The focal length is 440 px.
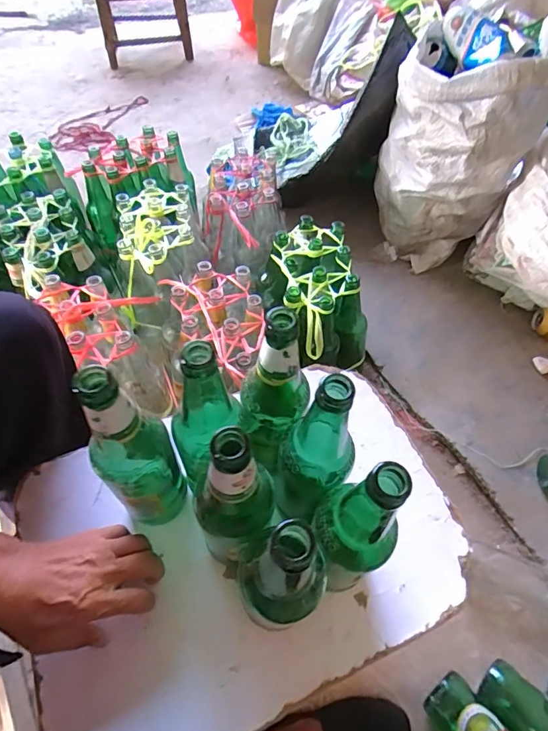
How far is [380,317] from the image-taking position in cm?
100.0

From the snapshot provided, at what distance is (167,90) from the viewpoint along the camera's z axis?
5.274 feet

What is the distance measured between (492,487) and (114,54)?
1752mm

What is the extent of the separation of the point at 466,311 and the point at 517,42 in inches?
20.96

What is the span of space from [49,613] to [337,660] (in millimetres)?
268

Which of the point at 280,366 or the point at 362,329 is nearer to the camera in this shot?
the point at 280,366

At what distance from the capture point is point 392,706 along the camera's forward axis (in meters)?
0.625

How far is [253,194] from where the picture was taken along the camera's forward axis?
88.3cm

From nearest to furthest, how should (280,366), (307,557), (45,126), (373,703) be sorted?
(307,557), (280,366), (373,703), (45,126)

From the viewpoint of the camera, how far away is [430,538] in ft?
1.674

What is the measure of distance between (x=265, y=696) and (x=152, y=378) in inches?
18.07

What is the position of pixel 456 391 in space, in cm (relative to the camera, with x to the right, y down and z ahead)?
(37.5, 5.0, 90.0)

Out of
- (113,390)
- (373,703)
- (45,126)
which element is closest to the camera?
(113,390)

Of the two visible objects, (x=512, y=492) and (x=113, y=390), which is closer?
(x=113, y=390)

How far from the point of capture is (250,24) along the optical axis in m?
1.824

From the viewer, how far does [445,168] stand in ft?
2.929

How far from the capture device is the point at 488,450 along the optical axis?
82.2cm

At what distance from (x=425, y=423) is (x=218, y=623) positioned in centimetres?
55.0

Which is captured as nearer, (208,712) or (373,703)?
(208,712)

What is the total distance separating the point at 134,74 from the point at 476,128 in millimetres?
1323

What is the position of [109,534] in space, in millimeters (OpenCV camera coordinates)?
(-162, 165, 454)

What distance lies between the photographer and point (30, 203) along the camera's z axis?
0.836 meters

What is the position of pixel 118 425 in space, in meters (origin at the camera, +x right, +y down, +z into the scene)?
(-0.115, 0.043, 0.336)
